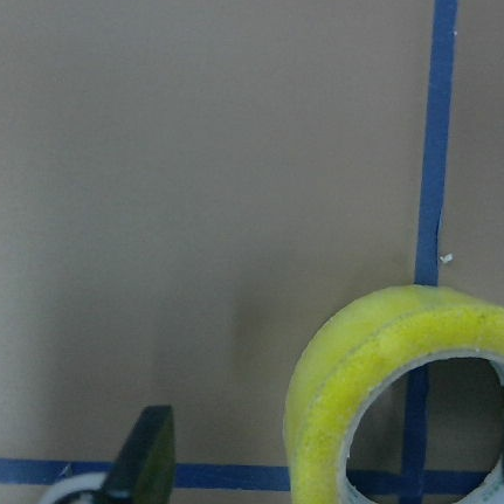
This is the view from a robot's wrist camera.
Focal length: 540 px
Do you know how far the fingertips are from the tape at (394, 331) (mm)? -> Estimated at 36 millimetres.
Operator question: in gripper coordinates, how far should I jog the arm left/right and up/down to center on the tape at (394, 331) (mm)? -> The gripper should go 21 millimetres right and 20 millimetres up.
